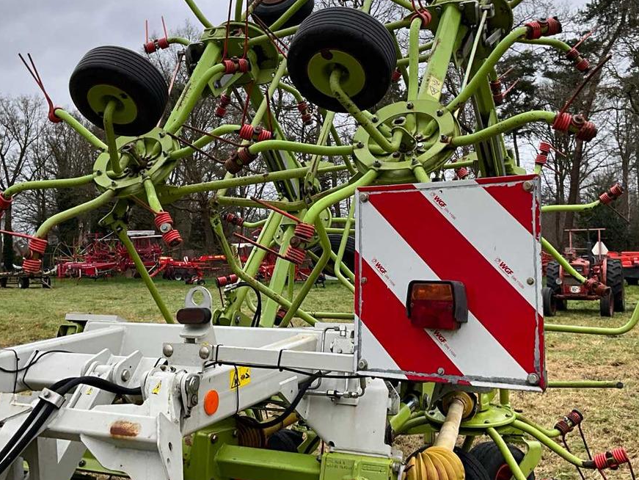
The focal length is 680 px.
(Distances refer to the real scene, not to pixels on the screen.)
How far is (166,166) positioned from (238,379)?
1.58 meters

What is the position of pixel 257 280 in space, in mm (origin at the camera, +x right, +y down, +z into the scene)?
(-363, 234, 3958)

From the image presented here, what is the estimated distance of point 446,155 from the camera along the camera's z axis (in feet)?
10.6

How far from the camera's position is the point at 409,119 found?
3321 millimetres

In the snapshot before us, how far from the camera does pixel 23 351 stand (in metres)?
2.50

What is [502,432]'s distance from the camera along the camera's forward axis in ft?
12.0

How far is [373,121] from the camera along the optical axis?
10.7 ft

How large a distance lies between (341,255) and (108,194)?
1.46m

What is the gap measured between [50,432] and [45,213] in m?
32.1

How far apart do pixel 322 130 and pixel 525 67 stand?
20.9m

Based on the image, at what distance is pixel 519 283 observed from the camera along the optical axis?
199cm

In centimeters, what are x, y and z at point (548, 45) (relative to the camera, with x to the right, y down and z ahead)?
(139, -118, 415)

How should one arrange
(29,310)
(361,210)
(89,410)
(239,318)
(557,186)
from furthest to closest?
1. (557,186)
2. (29,310)
3. (239,318)
4. (361,210)
5. (89,410)

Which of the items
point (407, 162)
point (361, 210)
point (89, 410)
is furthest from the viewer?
point (407, 162)

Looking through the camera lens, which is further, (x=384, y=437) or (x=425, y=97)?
(x=425, y=97)

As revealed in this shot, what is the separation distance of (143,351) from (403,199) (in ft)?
5.57

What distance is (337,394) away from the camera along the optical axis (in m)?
2.66

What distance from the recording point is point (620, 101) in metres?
21.7

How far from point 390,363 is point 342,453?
619mm

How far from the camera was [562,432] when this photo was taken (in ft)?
10.7

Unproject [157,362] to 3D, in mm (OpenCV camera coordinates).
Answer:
(-511, 385, 2149)

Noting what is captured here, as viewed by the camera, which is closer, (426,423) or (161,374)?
(161,374)

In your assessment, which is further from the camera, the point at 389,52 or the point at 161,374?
the point at 389,52
